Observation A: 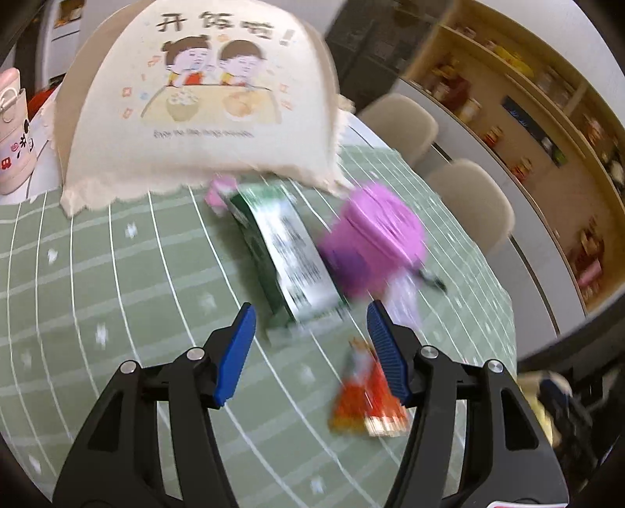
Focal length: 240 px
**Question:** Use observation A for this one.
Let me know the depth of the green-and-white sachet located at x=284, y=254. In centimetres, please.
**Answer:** 21.2 centimetres

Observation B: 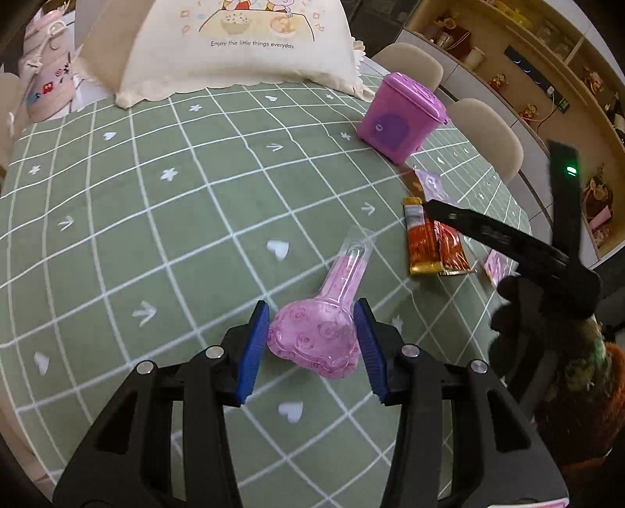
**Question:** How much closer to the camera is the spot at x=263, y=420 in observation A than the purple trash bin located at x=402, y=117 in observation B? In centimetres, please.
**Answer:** 6.5 centimetres

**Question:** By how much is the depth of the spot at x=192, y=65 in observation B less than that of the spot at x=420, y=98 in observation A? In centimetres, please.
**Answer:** 82.5 centimetres

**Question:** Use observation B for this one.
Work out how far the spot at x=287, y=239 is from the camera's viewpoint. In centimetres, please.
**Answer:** 17.2 centimetres

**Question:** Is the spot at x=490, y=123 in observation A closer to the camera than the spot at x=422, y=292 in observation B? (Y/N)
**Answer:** N

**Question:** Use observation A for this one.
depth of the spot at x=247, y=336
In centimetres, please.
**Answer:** 9.6 centimetres

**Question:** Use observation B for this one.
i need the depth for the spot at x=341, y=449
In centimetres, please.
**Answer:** 11.4 centimetres

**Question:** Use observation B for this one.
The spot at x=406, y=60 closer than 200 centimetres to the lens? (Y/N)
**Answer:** Y

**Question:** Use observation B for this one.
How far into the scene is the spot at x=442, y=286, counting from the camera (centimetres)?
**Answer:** 20.7 centimetres

